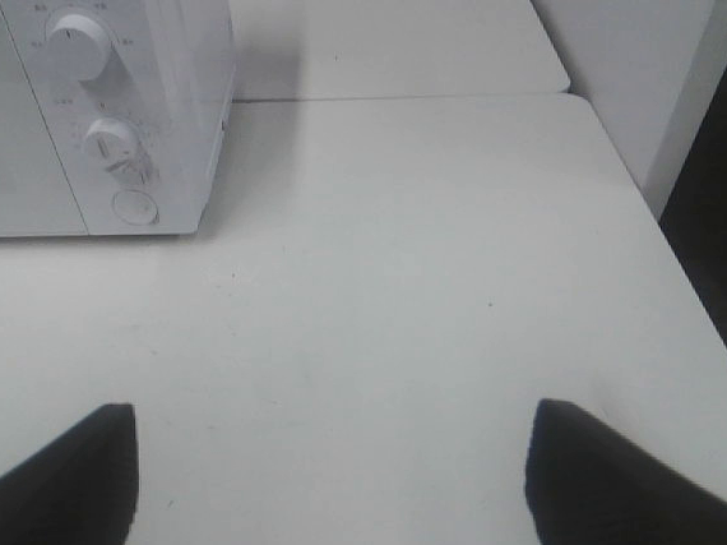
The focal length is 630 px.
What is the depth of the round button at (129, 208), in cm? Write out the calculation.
Physical size ≈ 3.5 cm
Opposite edges: (112, 208), (156, 208)
Size in pixels = 156 − 112 = 44 px
Distance = focal length × physical size / size in pixels = 630 × 3.5 / 44 = 50.1 cm
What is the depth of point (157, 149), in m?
0.480
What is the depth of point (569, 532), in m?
0.104
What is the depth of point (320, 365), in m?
0.458
